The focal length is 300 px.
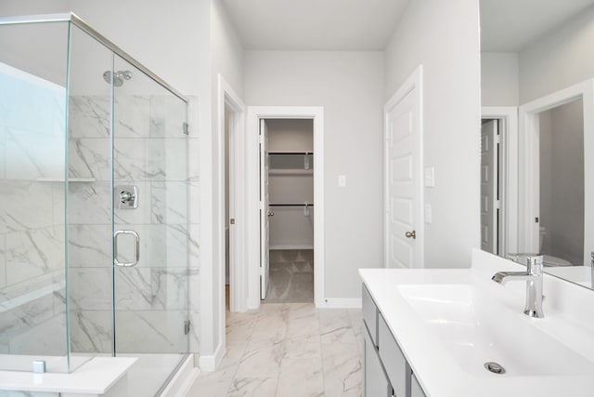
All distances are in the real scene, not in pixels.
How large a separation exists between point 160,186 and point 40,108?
2.30ft

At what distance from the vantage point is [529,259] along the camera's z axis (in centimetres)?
96

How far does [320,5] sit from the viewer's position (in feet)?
7.57

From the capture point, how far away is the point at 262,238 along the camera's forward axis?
126 inches

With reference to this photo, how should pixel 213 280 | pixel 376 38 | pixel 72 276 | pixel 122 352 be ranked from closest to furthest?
1. pixel 72 276
2. pixel 122 352
3. pixel 213 280
4. pixel 376 38

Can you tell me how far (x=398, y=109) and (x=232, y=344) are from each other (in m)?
2.40

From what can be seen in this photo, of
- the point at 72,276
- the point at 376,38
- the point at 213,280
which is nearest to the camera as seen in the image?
the point at 72,276

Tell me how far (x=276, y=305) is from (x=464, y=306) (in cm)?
229

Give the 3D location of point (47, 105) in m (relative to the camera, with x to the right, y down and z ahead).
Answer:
(-1.13, -0.42, 1.35)

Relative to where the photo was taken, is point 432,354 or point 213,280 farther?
point 213,280

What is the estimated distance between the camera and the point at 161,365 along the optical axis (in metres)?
1.78

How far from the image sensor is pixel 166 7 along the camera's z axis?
2023 mm

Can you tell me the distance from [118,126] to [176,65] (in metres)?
0.69

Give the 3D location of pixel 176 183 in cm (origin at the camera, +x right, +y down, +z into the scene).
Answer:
(-81, -10, 199)

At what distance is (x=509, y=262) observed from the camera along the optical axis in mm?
1195

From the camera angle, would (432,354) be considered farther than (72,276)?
No

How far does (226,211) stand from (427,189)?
2.65 m

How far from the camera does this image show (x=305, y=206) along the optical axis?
591 centimetres

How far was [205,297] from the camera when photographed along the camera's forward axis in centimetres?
204

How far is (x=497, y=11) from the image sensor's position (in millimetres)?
1239

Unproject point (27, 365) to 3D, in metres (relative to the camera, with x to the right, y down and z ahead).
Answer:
(-1.01, 0.63, 1.11)

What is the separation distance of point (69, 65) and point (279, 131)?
4.62 meters

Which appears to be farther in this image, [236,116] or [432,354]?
[236,116]
